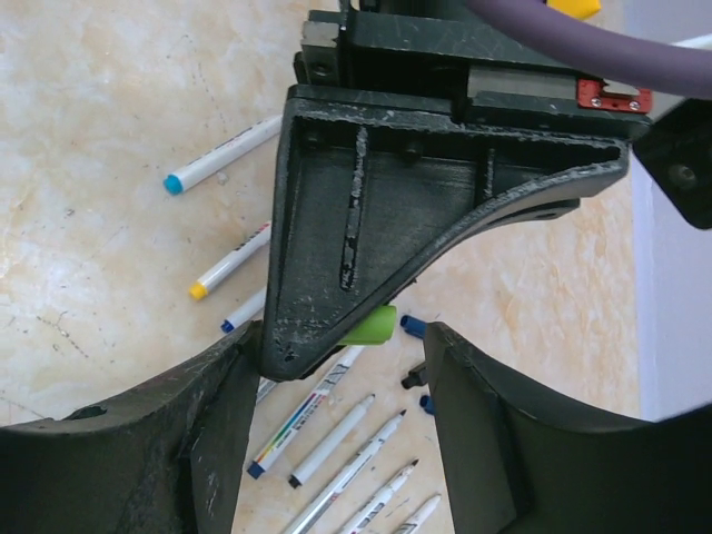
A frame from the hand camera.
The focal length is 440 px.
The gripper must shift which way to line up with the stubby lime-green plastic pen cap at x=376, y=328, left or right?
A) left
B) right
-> B
